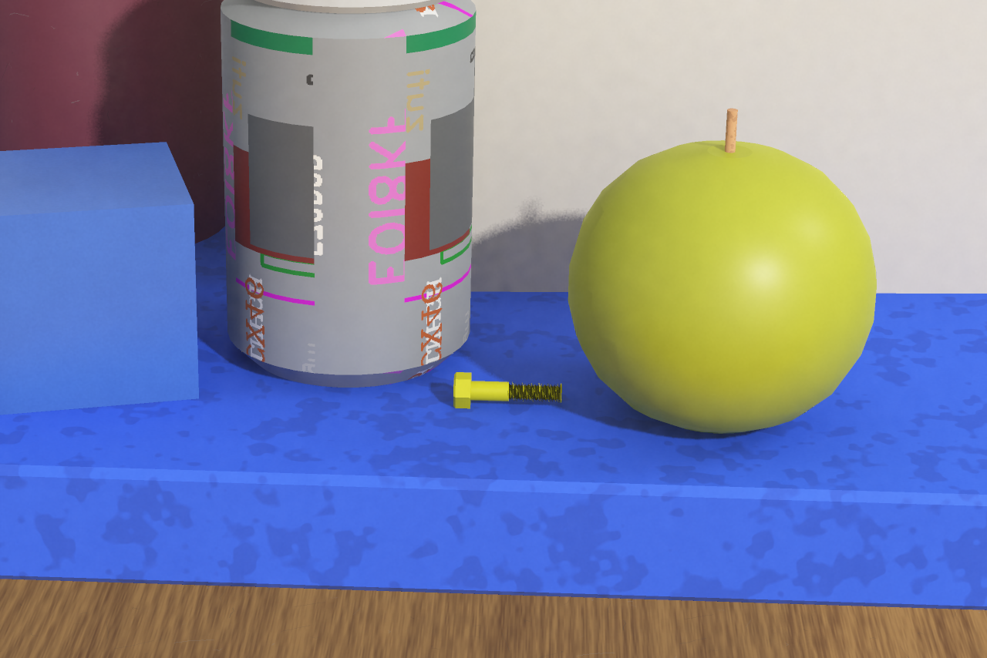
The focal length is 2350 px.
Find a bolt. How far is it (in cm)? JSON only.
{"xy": [499, 391], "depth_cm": 57.9}
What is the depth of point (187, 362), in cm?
57.9
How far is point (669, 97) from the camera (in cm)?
63.9
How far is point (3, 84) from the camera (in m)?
0.662
